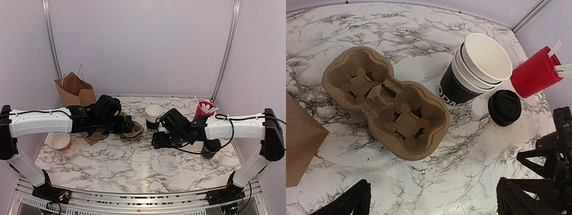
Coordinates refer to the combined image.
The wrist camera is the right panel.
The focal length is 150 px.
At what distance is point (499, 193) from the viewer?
87 millimetres

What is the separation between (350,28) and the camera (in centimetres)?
29.6

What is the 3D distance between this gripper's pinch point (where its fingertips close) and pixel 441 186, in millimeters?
184

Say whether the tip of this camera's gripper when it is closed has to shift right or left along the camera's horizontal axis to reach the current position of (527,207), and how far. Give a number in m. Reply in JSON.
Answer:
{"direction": "right", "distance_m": 0.046}

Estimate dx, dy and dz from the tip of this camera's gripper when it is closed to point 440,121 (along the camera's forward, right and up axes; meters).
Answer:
(0.135, 0.012, 0.037)

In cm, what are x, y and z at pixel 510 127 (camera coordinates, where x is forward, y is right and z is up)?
(36.3, 21.0, -4.6)

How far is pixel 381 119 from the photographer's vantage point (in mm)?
219

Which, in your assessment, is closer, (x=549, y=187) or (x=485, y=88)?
(x=549, y=187)

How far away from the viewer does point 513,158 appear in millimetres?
336

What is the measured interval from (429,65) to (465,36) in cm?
18.8

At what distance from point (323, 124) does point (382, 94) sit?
12.8 centimetres

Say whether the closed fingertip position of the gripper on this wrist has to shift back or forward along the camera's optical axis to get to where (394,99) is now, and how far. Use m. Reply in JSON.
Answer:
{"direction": "forward", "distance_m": 0.128}

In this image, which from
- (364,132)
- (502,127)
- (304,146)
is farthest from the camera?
(502,127)

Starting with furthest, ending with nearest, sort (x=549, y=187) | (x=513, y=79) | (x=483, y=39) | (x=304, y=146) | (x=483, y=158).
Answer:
(x=513, y=79), (x=483, y=158), (x=483, y=39), (x=304, y=146), (x=549, y=187)

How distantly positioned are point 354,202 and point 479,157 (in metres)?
0.278

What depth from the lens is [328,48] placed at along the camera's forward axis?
10.29 inches

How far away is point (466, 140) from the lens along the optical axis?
0.305 meters

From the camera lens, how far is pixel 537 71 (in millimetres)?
343

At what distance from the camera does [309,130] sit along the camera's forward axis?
6.25 inches

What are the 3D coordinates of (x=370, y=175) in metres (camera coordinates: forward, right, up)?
(0.221, -0.100, -0.108)

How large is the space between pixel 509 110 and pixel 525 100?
15.9 centimetres

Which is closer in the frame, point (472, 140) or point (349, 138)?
point (349, 138)

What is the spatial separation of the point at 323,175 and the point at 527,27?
3.032 feet

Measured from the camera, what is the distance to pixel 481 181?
28.5 cm

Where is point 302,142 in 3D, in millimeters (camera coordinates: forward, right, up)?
(152, -179, -44)

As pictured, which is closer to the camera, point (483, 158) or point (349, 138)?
point (349, 138)
